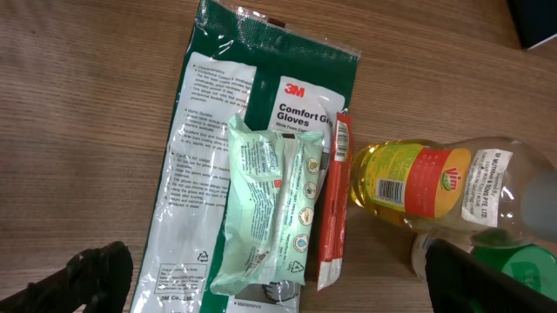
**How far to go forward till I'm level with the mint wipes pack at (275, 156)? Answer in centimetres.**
Approx. 10.5 centimetres

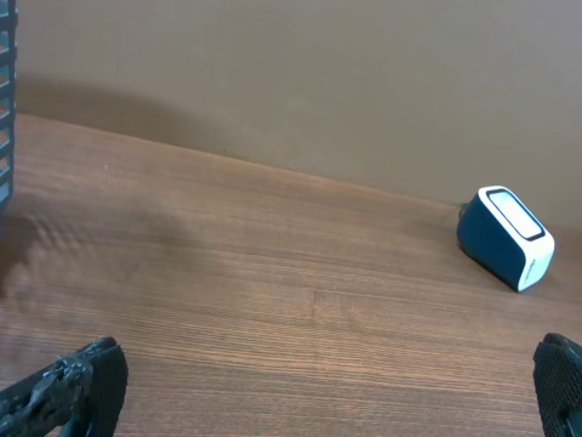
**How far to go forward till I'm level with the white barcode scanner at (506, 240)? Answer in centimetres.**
Approx. 35.2 centimetres

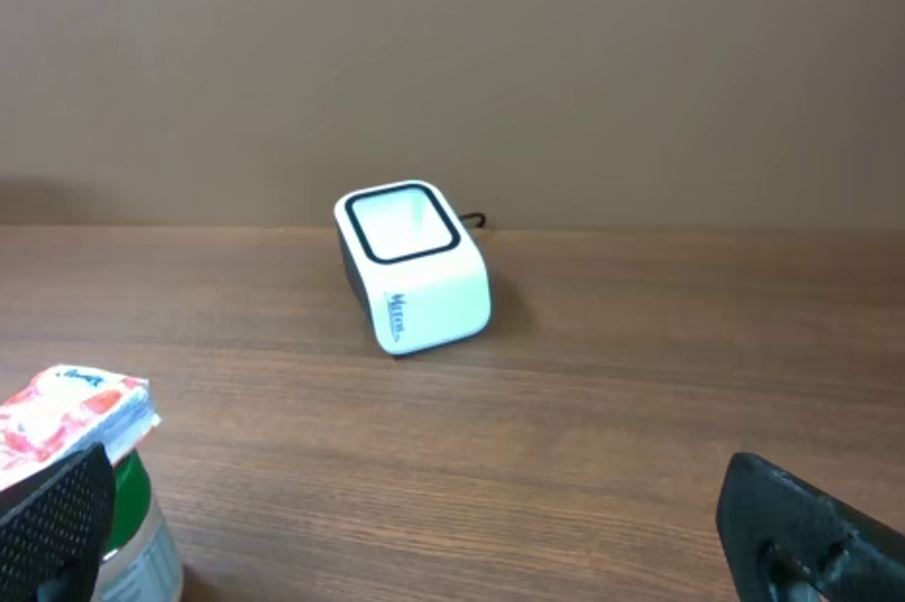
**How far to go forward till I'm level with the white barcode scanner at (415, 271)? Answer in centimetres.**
Approx. 32.5 centimetres

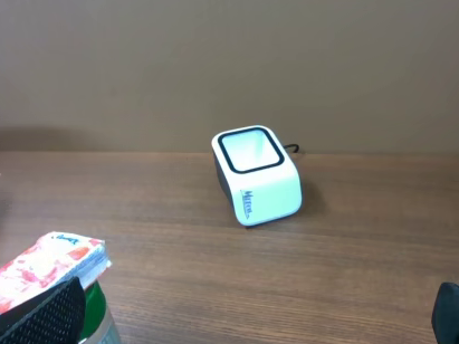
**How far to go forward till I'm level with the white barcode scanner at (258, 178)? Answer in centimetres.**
Approx. 32.5 centimetres

